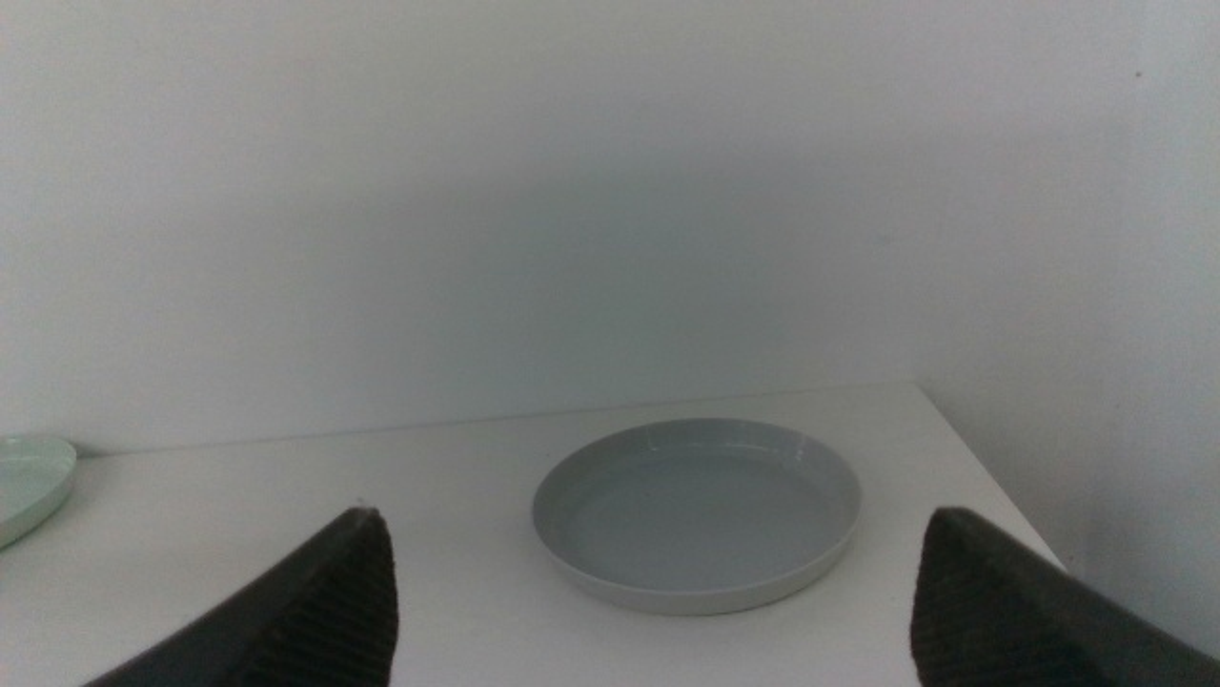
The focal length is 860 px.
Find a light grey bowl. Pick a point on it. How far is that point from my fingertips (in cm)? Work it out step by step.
Where the fingertips would meet: pixel (650, 580), depth ≈ 11.9 cm
Light grey bowl: pixel (696, 514), depth ≈ 50.7 cm
Ahead = object depth − fingertip depth = 50.7 − 11.9 = 38.8 cm
Right of the fingertips ≈ 5.1 cm
Down from the fingertips ≈ 6.6 cm
Straight-line distance = √(ahead² + right² + down²) = √(38.8² + 5.1² + 6.6²) = 39.7 cm
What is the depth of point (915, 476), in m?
0.53
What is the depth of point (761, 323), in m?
0.63
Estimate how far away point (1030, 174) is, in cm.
59.5
